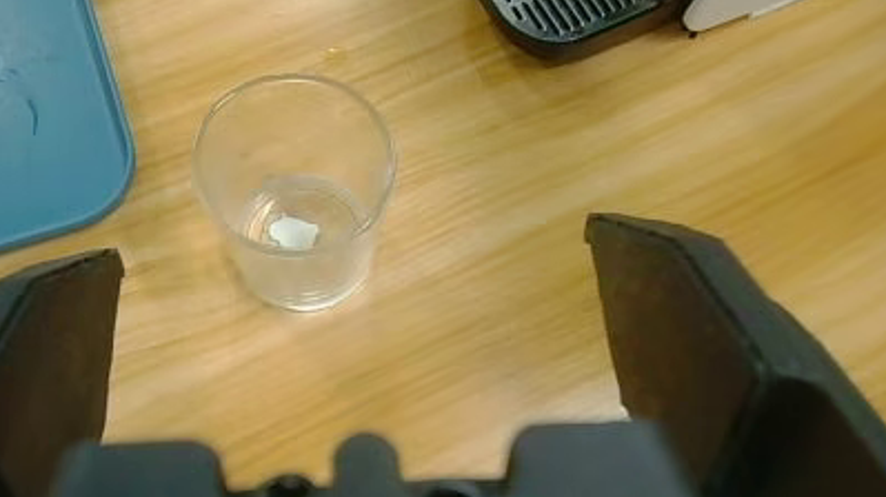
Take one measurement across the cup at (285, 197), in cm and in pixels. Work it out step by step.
True size ~ 9.1 cm
Endpoints: (257, 294), (320, 79)
Size in pixels = sqrt((320 - 257)**2 + (294 - 79)**2) = 224 px
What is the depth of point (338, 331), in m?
0.30
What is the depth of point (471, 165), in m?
0.33
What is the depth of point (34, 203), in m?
0.31
